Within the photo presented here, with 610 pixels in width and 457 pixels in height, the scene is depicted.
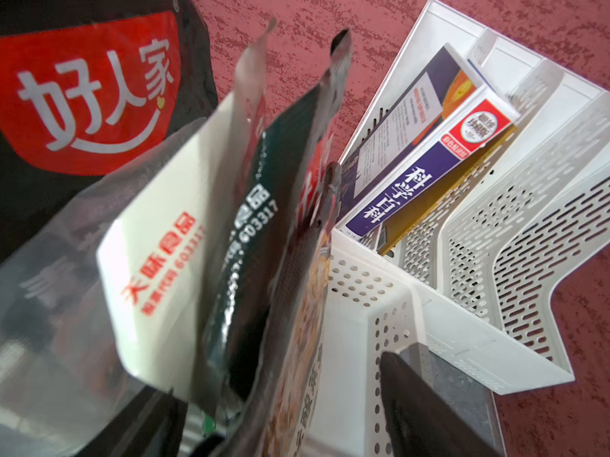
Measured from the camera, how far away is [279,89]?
0.462 m

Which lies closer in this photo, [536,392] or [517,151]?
[536,392]

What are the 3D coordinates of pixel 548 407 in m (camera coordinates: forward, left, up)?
(0.358, -0.304, -0.211)

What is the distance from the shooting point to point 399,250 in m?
0.455

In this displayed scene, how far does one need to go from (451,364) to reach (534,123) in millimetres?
332

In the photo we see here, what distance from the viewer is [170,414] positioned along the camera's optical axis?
0.077m

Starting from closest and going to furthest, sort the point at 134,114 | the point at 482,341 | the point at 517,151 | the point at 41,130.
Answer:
1. the point at 41,130
2. the point at 134,114
3. the point at 482,341
4. the point at 517,151

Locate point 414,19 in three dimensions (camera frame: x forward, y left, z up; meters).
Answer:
(0.360, -0.147, 0.267)

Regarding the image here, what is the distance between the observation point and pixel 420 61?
1.162ft

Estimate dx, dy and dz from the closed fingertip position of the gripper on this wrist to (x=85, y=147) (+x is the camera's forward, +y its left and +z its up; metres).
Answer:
(0.020, 0.100, 0.086)

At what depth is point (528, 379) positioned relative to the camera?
12.87 inches

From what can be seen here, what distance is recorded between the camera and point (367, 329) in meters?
0.335

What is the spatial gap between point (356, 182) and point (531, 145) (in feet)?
0.895

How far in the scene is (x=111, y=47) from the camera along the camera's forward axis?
0.110 metres

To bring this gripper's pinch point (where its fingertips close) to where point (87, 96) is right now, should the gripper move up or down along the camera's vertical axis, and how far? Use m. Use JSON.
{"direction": "up", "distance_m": 0.106}

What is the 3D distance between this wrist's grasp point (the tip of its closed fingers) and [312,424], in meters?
0.202

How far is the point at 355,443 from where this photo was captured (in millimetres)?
258

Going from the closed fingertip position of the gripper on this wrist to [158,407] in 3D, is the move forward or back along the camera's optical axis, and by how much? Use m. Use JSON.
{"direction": "back", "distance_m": 0.026}

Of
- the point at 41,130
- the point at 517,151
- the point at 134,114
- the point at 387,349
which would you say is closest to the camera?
the point at 41,130

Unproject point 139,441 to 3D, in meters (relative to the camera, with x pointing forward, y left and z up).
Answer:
(0.060, 0.041, -0.049)

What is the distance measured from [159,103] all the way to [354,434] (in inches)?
12.44

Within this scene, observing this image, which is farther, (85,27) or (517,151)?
(517,151)

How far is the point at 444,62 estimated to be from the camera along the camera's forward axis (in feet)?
0.970

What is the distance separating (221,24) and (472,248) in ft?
1.817

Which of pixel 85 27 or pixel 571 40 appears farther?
pixel 571 40

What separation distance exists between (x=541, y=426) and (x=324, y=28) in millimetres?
583

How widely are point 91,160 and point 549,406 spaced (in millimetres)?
535
